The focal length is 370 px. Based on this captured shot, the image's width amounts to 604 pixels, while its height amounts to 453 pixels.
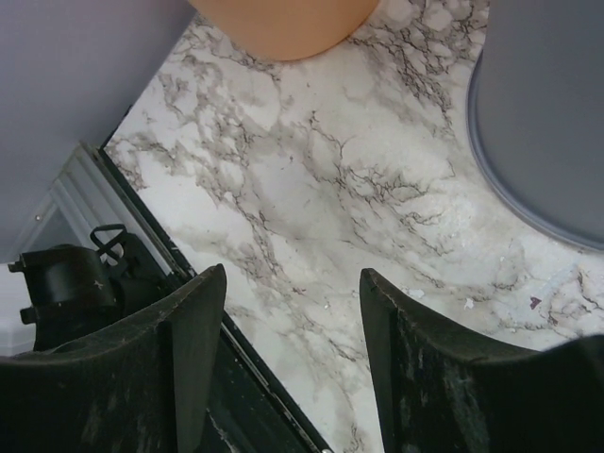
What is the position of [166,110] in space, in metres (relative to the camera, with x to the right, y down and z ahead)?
(-0.183, -0.157, 0.487)

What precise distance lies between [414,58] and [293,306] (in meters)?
0.266

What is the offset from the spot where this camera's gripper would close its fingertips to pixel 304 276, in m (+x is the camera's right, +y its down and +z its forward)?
(0.005, 0.027, 0.215)

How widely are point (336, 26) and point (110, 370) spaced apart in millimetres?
371

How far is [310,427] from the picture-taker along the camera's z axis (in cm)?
33.8

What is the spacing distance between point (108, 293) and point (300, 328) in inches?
7.10

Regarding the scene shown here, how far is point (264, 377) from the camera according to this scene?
0.366 meters

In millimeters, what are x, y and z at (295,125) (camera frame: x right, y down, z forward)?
(-10, -112, 397)

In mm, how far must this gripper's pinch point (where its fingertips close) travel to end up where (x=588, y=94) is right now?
145

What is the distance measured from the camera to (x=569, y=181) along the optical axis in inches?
8.62

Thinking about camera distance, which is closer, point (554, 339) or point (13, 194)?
point (554, 339)

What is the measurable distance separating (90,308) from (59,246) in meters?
0.068

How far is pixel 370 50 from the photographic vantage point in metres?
0.373

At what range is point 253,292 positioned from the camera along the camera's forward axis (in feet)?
1.265

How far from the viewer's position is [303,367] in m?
0.349

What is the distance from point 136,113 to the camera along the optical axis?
513 millimetres

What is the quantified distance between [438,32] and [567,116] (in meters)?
0.217

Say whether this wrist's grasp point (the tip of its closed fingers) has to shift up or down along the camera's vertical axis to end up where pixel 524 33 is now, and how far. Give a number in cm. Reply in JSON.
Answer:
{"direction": "up", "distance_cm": 10.8}

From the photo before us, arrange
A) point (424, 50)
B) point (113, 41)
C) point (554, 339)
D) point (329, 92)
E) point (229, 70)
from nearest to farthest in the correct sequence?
point (554, 339)
point (424, 50)
point (329, 92)
point (229, 70)
point (113, 41)

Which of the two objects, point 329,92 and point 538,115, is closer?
point 538,115

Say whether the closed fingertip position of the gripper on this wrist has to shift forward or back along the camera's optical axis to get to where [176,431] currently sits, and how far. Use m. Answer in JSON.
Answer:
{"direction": "back", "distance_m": 0.054}

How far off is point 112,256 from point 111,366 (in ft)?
1.484

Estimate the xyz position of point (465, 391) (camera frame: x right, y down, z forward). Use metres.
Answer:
(0.022, 0.022, 0.050)

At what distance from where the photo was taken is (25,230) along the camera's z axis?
0.576 meters

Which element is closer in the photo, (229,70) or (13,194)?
(229,70)

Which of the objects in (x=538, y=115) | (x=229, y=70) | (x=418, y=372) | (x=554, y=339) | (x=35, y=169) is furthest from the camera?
(x=35, y=169)

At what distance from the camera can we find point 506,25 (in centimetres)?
17.9
